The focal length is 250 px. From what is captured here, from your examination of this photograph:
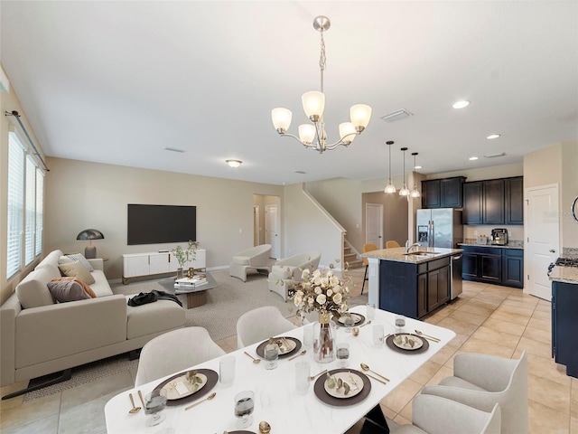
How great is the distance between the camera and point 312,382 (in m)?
1.26

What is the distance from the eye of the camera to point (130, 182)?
6129 mm

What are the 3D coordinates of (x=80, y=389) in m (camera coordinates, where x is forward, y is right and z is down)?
(2.23, -1.85, 1.53)

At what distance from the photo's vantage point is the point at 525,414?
1203 mm

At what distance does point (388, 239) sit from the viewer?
8.76m

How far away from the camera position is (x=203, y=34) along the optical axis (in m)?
1.77

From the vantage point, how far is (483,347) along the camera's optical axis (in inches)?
115

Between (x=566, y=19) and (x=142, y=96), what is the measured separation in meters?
3.51

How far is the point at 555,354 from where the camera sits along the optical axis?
254 centimetres

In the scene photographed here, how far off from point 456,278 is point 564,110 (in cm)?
289

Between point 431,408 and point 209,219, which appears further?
point 209,219

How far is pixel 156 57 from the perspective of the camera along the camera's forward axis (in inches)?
79.7

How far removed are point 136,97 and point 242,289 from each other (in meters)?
3.92

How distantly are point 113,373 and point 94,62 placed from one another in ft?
9.35

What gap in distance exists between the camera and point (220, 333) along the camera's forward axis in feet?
10.8

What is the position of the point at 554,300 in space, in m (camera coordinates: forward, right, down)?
(2.57, 2.74, 0.86)

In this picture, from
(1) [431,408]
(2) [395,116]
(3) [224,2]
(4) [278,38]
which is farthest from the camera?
(2) [395,116]

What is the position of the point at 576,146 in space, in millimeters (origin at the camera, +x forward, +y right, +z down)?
(4078, 4689, -1141)

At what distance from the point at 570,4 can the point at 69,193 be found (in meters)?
7.57

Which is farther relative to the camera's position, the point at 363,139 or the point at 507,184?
the point at 507,184

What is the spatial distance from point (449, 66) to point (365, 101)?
2.63ft

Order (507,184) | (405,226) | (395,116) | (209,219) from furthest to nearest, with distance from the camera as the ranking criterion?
1. (405,226)
2. (209,219)
3. (507,184)
4. (395,116)

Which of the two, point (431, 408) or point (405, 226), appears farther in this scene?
point (405, 226)
